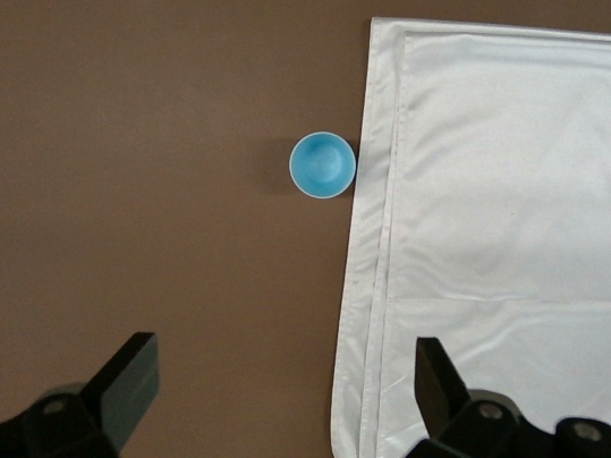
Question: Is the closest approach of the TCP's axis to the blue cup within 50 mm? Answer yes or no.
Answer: No

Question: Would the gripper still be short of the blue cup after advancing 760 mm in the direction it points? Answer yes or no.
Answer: No

